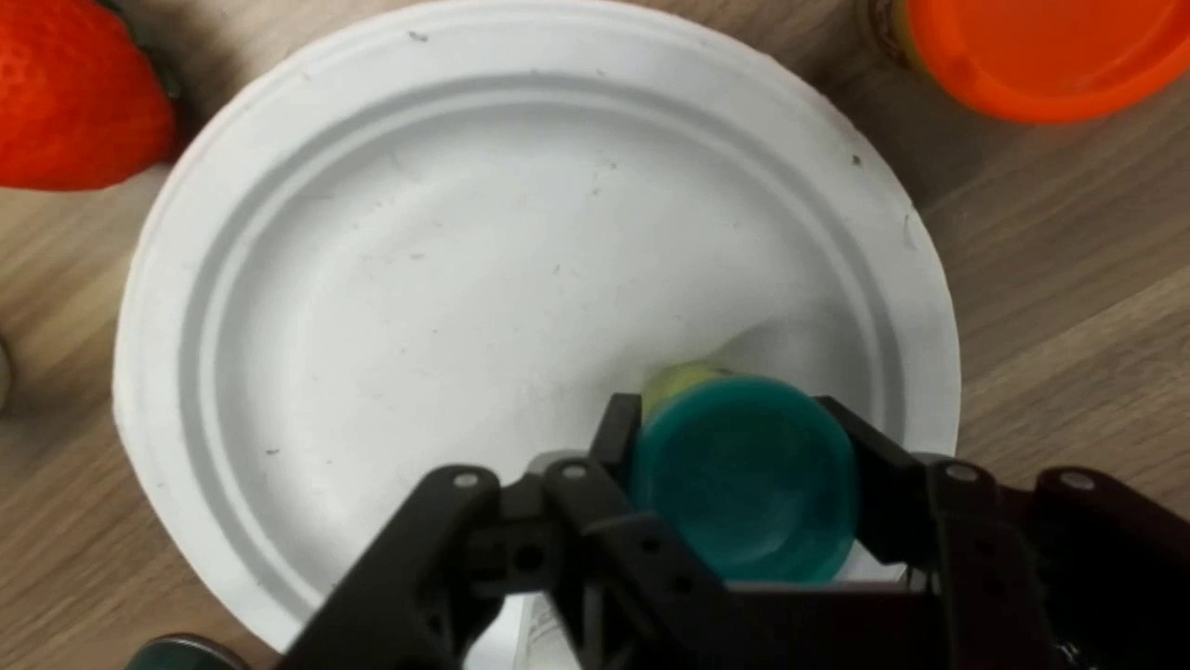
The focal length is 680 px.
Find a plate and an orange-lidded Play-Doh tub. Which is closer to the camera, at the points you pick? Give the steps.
Plate: at (526, 201), depth ≈ 17.2 cm
Orange-lidded Play-Doh tub: at (1043, 61), depth ≈ 11.2 cm
Compare the depths: 11.2 < 17.2
Closer: orange-lidded Play-Doh tub
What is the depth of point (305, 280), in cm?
17.7
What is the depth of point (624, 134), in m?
0.158
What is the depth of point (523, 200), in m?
0.172
